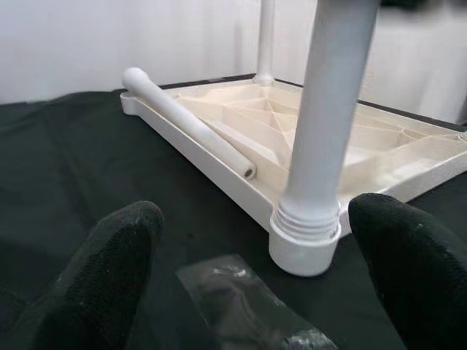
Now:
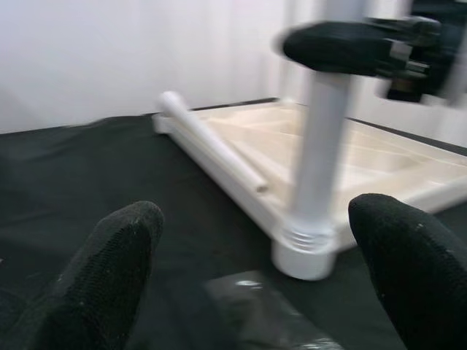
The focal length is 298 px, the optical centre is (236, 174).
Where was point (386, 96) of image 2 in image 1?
moved
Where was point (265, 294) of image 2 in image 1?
[246, 283]
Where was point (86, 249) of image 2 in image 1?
on the gripper
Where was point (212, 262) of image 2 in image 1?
[187, 246]
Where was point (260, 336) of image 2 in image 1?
[240, 329]
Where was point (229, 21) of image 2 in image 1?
out of view
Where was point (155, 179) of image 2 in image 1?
[125, 158]
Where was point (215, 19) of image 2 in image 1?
out of view
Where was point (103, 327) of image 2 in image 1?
on the gripper
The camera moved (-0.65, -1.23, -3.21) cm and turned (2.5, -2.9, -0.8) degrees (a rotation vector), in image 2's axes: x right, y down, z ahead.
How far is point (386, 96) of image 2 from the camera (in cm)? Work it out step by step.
In image 1: it moved, so can't triangulate
Estimated depth ≈ 18.0 cm
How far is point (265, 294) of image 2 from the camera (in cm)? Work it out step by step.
In image 1: (246, 283)
Lens distortion: small
Corrected for the turn = (246, 283) rotated by (-2.5, 2.9, 0.8) degrees = (260, 299)
Disparity in x = 260 − 265 = -5 px, too small to triangulate
Estimated depth ≈ 23.2 cm
